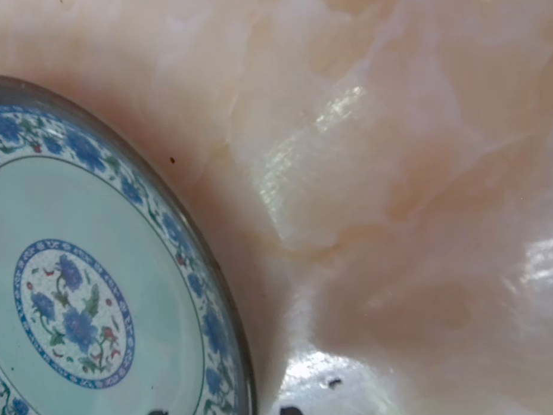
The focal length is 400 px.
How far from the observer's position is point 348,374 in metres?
0.11

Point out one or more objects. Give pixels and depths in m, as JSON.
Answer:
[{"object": "round plate", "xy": [64, 306], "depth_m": 0.125}]

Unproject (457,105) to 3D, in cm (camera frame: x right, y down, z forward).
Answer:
(3.5, -1.9, 8.6)

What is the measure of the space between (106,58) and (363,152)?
0.237ft

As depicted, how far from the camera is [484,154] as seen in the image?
87mm

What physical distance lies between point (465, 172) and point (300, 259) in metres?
0.04

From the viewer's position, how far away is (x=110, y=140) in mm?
97

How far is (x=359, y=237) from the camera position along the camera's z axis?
0.10m

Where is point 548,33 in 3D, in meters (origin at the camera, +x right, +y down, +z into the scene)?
(0.048, -0.029, 0.079)

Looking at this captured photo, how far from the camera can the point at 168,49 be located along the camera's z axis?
0.323 feet

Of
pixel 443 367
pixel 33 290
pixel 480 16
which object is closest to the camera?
pixel 480 16

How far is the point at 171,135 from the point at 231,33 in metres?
0.03

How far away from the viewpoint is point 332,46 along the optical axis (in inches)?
3.48

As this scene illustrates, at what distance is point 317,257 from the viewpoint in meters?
0.10

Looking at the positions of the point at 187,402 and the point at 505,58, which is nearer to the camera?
the point at 505,58

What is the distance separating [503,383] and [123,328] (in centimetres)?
10.1

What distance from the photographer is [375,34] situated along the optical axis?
86 mm

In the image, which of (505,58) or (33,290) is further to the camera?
(33,290)
